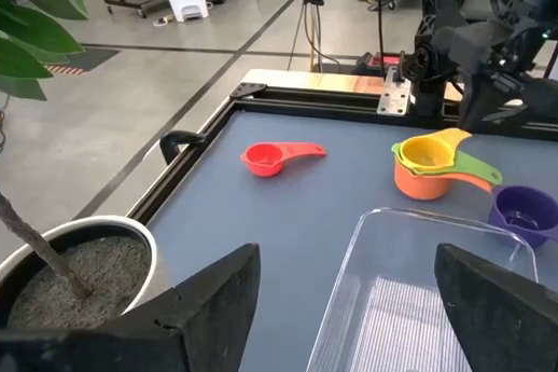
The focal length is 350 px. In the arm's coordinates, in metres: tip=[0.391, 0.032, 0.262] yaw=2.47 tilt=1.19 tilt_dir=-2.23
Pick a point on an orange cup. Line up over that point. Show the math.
Orange cup: at (423, 188)
Where the gripper would land: below the picture
Gap right in the picture ≈ 0.120 m
Gap up in the picture ≈ 0.286 m
Picture right, in the arm's axes = (cos(yaw), sin(yaw)) = (cos(2.47), sin(2.47)) = (-0.783, 0.622)
Picture up, in the arm's axes = (-sin(yaw), cos(yaw)) = (-0.622, -0.783)
Move = gap right × picture right + gap up × picture up = 0.120 × (-0.783, 0.622) + 0.286 × (-0.622, -0.783) = (-0.272, -0.149) m
Target = tip + move = (0.391, 0.032) + (-0.272, -0.149) = (0.119, -0.117) m
Distance to move = √((-0.272)² + (-0.149)²) = 0.310 m
Already lined up (within 0.02 m)? 0.310 ≥ 0.02, so no
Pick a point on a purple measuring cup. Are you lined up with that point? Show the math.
Purple measuring cup: at (526, 211)
Where the gripper would land: below the picture
Gap right in the picture ≈ 0.234 m
Gap up in the picture ≈ 0.234 m
Picture right, in the arm's axes = (cos(yaw), sin(yaw)) = (cos(2.47), sin(2.47)) = (-0.783, 0.622)
Picture up, in the arm's axes = (-sin(yaw), cos(yaw)) = (-0.622, -0.783)
Move = gap right × picture right + gap up × picture up = 0.234 × (-0.783, 0.622) + 0.234 × (-0.622, -0.783) = (-0.329, -0.038) m
Target = tip + move = (0.391, 0.032) + (-0.329, -0.038) = (0.062, -0.006) m
Distance to move = √((-0.329)² + (-0.038)²) = 0.331 m
Lined up (within 0.02 m)? 0.331 ≥ 0.02, so no
